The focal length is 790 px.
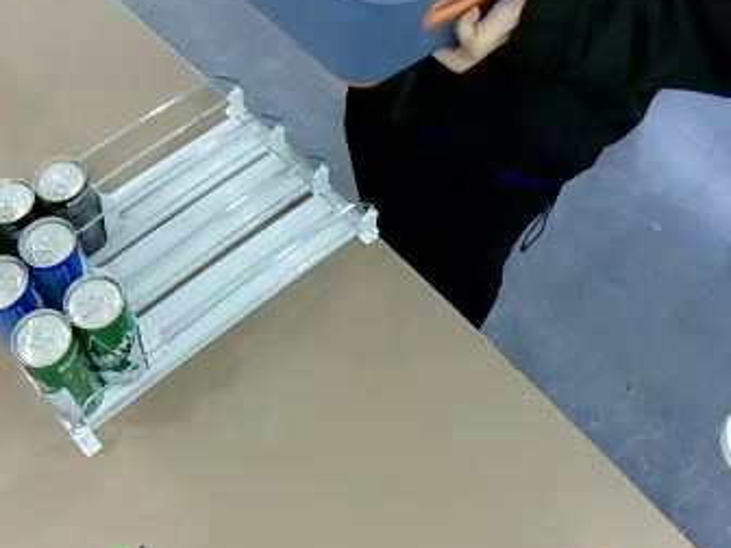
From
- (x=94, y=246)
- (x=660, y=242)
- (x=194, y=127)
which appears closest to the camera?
(x=94, y=246)

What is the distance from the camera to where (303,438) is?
719mm

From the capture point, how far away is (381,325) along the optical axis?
785mm

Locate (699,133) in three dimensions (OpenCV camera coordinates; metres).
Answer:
(1.006, -0.441, 2.200)

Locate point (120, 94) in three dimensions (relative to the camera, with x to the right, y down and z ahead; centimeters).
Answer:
(-29.7, -22.5, 91.3)

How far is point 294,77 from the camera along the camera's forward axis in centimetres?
213.2

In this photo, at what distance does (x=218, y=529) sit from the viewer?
66.9 centimetres

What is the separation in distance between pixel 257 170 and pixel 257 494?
1.189 feet

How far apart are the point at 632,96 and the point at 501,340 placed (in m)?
1.158

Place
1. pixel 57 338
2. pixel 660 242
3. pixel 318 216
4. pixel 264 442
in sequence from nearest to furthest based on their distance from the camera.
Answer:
pixel 57 338, pixel 264 442, pixel 318 216, pixel 660 242

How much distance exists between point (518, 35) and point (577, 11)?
5.3cm

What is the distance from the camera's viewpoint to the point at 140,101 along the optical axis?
909 millimetres

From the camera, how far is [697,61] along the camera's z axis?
660 millimetres

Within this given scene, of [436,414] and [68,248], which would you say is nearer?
[68,248]

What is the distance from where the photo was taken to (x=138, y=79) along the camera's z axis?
0.927m

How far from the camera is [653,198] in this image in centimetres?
205.1

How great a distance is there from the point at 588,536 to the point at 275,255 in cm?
42.2

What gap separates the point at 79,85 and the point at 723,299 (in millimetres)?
1665

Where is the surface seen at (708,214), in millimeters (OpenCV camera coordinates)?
(957, -183, 2047)

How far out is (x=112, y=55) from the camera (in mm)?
945

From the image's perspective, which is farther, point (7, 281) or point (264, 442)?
point (264, 442)

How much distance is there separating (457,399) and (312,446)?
150 millimetres

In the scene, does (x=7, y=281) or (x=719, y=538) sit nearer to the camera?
(x=7, y=281)
